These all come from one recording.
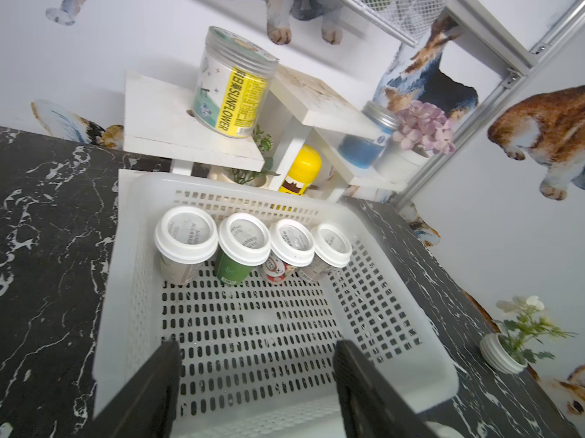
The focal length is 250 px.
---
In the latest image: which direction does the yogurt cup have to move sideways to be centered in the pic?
Right.
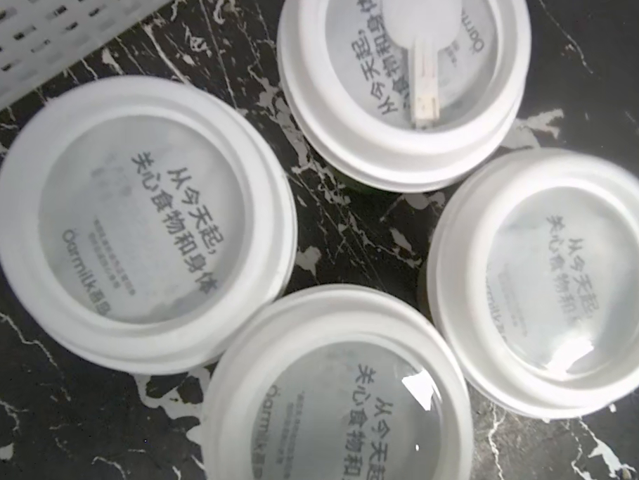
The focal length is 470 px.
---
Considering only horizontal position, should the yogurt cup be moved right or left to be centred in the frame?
Right.
